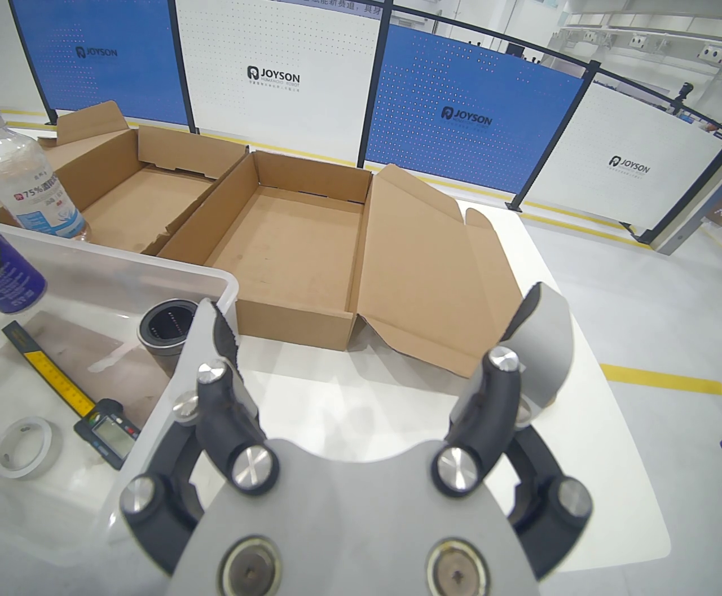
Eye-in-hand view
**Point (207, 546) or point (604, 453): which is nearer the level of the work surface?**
point (604, 453)

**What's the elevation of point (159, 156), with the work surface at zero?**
2.9 cm

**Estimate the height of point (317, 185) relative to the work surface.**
2.3 cm

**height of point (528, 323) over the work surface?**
21.3 cm

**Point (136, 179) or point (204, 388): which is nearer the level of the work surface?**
point (136, 179)

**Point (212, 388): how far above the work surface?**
19.7 cm

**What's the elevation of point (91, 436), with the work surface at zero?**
1.7 cm

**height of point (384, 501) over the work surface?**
20.8 cm

